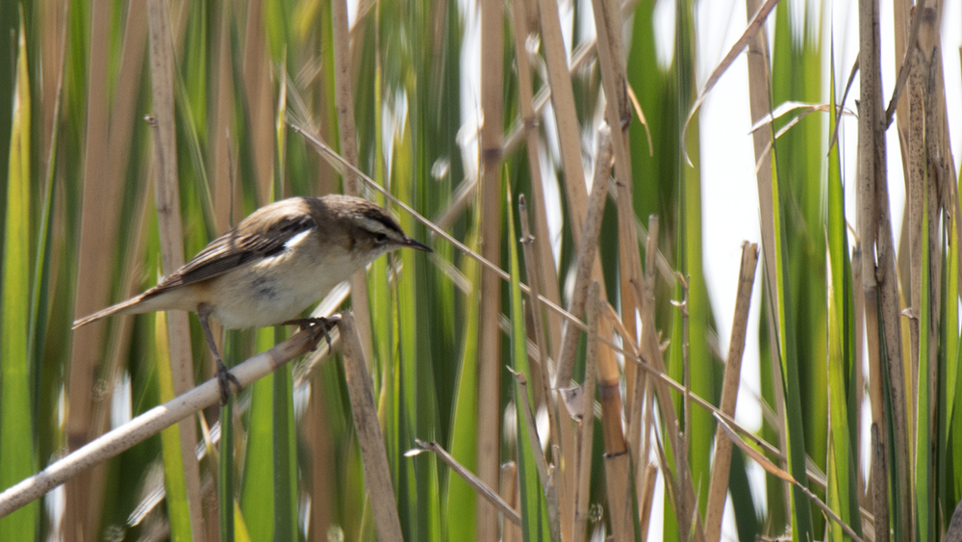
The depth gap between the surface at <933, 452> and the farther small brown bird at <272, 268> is 10.3 cm.
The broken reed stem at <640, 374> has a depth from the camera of 43.3 cm.
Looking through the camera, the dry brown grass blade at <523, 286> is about 44.7 cm away.
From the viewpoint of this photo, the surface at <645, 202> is 52.7 cm away.
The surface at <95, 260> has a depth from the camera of 50.1 cm.
